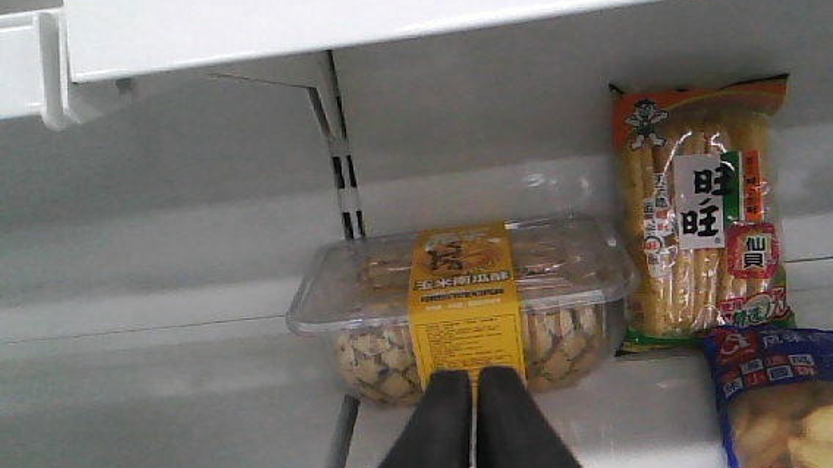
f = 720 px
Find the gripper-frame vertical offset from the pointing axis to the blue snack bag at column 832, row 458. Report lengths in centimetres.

down 17.5

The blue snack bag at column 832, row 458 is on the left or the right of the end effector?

right

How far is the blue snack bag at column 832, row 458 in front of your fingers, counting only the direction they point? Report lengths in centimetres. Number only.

21.5

